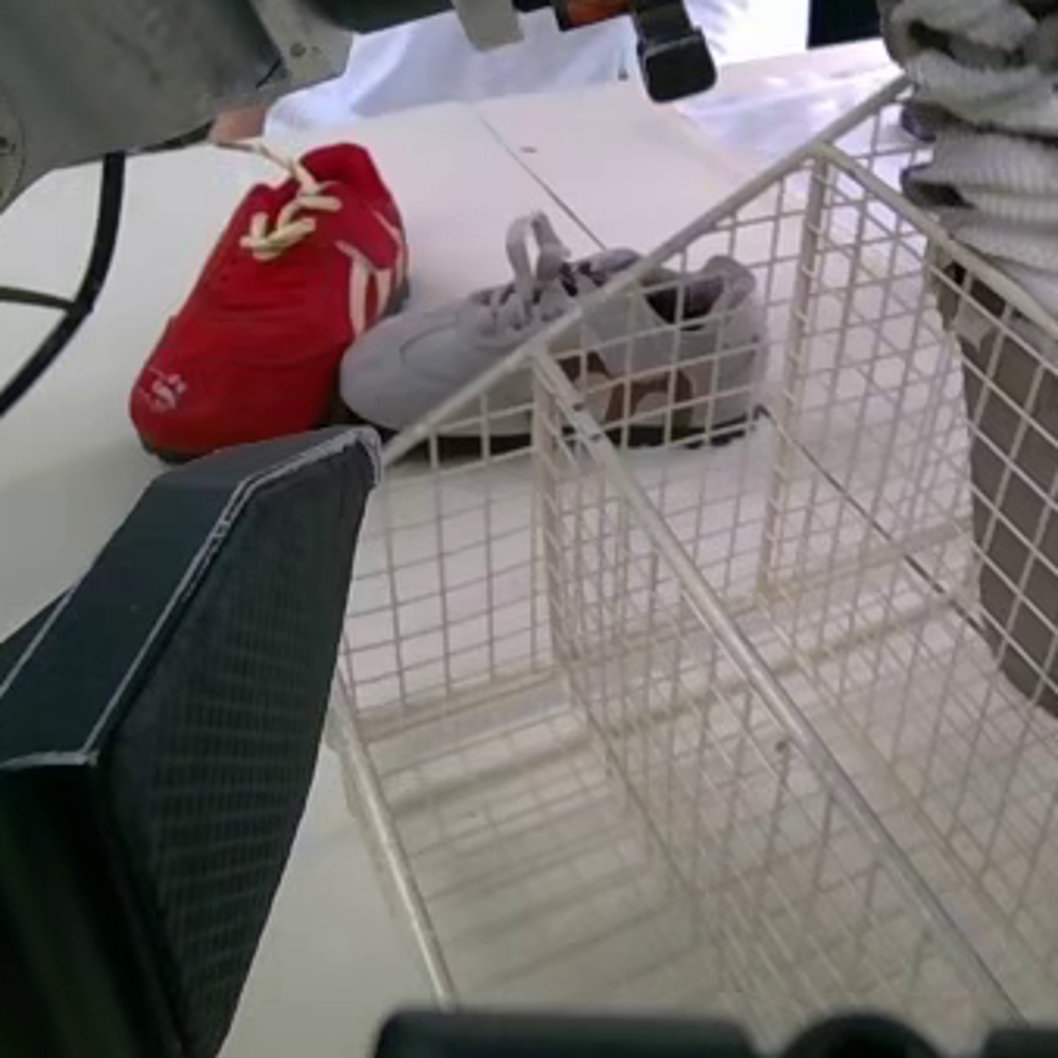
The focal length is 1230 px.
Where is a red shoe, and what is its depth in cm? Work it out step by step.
Position in the image: (307, 269)
Endpoints: (205, 269), (341, 352)
Size in pixels = sqrt((341 - 205)^2 + (352 - 269)^2) = 159 px
Actual size ≈ 6.1 cm
Distance from the camera = focal length * actual size / size in pixels = 1230 * 6.1 / 159 = 47.2 cm
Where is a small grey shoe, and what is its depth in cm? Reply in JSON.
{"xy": [410, 363], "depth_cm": 47.7}
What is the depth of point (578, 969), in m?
0.30
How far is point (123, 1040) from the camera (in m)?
0.07
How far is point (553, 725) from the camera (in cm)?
36.4
